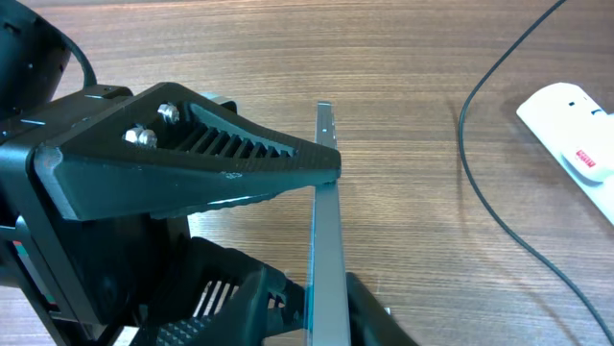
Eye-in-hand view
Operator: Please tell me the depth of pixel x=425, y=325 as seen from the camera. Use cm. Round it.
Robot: about 28 cm
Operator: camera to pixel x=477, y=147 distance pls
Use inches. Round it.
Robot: about 13 in
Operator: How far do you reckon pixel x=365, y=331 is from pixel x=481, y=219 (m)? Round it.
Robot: about 0.30 m
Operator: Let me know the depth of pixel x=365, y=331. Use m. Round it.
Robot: about 0.06 m
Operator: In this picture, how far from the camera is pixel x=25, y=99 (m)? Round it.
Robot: about 0.15 m
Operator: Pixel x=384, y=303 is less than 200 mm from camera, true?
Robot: no
